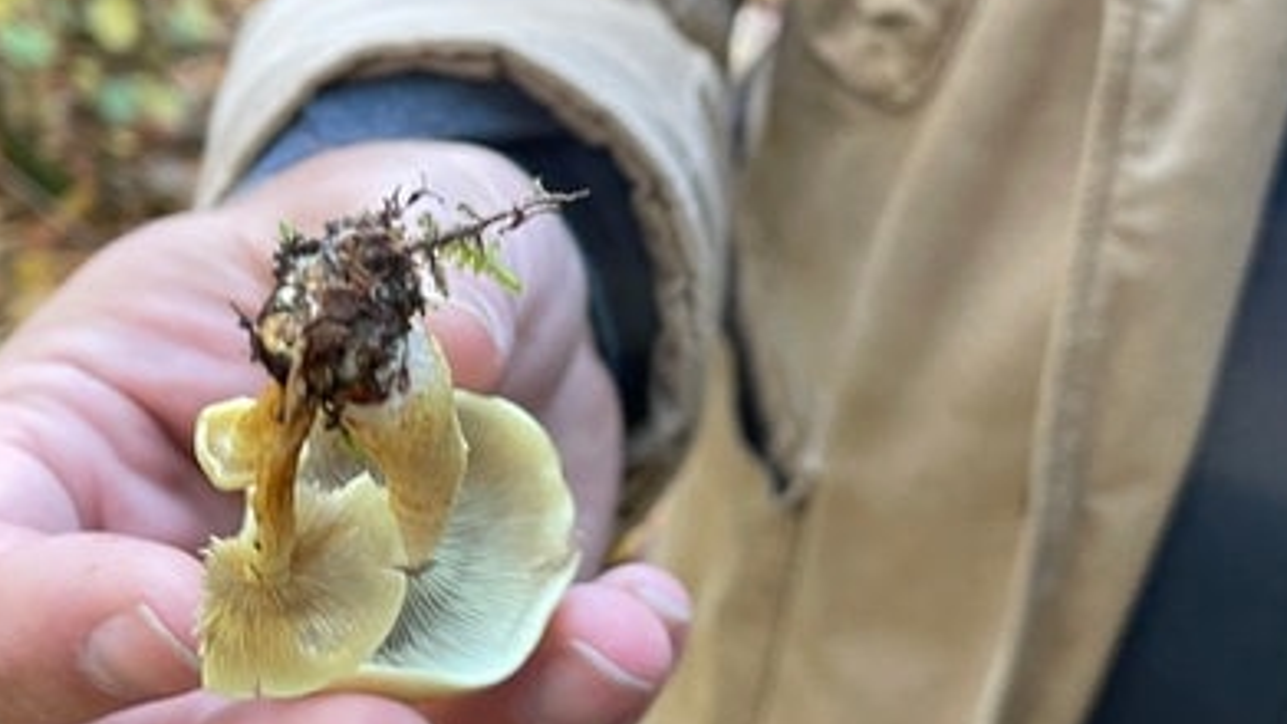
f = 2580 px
Operator: In terms of depth, which comes first from the camera: the spot at pixel (1143,370) or the mushroom stem at (416,445)?
Robot: The mushroom stem at (416,445).
Operator: In terms of depth, which comes first from the camera: the spot at pixel (301,380) or the spot at pixel (153,482)?
Robot: The spot at pixel (301,380).
Operator: In terms of depth, which comes first from the camera: the spot at pixel (798,291) or the mushroom at (383,538)?
Robot: The mushroom at (383,538).
